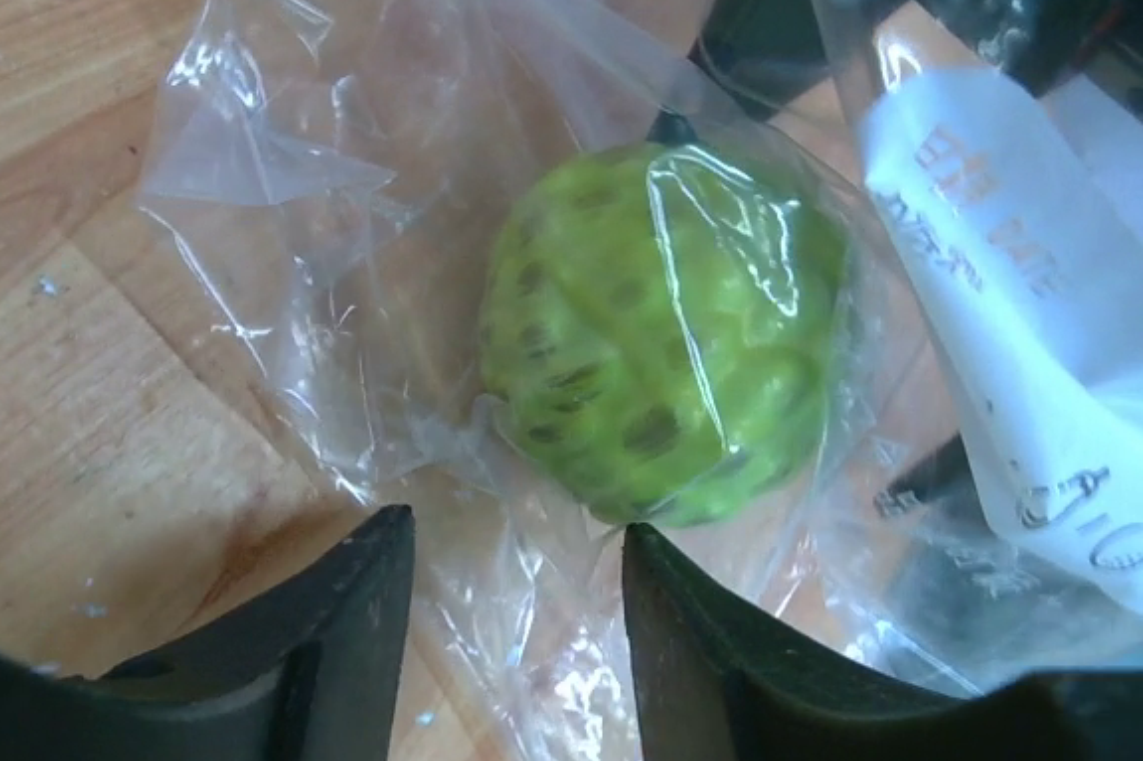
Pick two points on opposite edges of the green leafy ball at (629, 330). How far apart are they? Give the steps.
Real size ≈ 6.4 cm
Edges: (482, 312), (829, 356)
Size in pixels = √((829 - 482)² + (356 - 312)²) = 350 px
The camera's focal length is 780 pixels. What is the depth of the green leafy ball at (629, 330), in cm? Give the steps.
Distance = focal length × real size / size in pixels = 780 × 6.4 / 350 = 14.3 cm
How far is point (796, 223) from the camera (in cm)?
13.9
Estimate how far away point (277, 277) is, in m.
0.14
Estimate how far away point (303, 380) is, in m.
0.14
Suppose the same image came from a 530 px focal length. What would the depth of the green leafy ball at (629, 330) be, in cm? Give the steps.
Distance = focal length × real size / size in pixels = 530 × 6.4 / 350 = 9.7 cm
